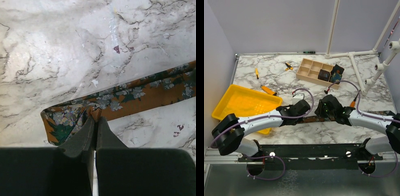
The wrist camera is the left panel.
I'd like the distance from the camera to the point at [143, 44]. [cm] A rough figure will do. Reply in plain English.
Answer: Depth: 19 cm.
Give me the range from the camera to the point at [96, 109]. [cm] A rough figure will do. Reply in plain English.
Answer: Approximately 15 cm.
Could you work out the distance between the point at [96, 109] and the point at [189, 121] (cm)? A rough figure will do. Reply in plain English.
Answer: They're about 15 cm apart.
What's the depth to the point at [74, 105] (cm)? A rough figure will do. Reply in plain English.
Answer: I'd say 15 cm.
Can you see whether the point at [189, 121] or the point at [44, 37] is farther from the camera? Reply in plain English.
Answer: It's the point at [189, 121].
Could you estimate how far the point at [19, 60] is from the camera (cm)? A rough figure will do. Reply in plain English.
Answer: Around 18 cm.
